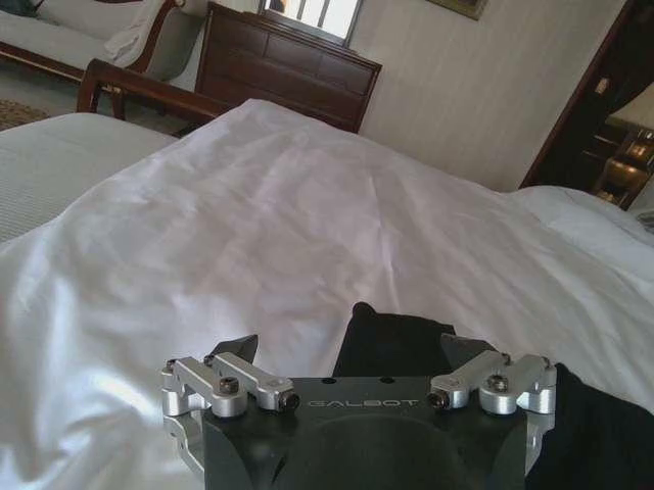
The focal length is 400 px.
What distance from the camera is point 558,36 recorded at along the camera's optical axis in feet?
9.75

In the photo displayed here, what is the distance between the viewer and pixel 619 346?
1.942ft

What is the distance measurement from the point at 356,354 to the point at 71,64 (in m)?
2.80

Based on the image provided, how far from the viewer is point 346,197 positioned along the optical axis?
0.75 metres

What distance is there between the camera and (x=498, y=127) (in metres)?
3.25

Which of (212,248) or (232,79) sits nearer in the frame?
(212,248)

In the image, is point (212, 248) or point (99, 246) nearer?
point (99, 246)

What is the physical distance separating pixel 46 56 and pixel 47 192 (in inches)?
85.65

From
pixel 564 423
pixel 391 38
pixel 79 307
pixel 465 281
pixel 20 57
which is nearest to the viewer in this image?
pixel 79 307

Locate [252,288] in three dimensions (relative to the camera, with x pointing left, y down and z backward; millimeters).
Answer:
(76, 38, -403)

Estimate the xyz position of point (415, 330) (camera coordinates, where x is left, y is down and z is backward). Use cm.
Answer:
(-8.9, 8.2, -41.4)

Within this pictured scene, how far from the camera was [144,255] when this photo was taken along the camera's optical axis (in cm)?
39.1

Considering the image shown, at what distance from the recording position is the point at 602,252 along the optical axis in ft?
3.43

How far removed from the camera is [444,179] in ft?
4.09

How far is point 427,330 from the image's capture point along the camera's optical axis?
0.42 m

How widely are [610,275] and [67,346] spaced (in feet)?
3.25

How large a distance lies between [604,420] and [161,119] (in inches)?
125.16

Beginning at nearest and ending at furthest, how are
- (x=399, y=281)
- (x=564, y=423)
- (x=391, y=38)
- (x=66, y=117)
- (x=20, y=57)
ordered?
1. (x=564, y=423)
2. (x=399, y=281)
3. (x=66, y=117)
4. (x=20, y=57)
5. (x=391, y=38)

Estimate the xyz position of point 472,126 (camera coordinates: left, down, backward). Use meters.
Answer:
(-1.157, -1.001, -3.243)

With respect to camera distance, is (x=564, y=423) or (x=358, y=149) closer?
(x=564, y=423)

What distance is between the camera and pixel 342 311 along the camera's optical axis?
43.1 centimetres

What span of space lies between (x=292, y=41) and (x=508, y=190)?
7.100ft

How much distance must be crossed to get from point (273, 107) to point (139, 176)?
793mm
